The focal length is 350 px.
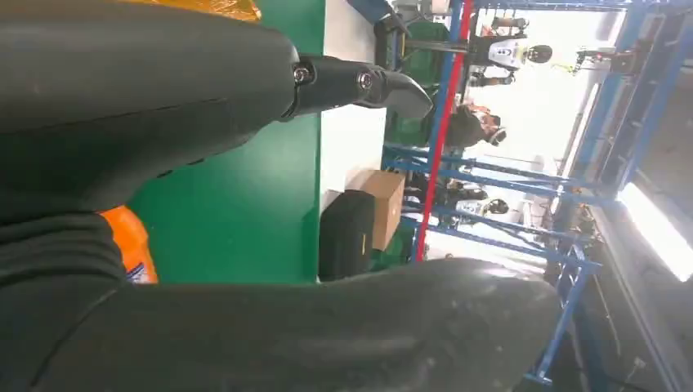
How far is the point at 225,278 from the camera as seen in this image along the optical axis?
59.6 centimetres

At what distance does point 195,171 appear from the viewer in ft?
1.547
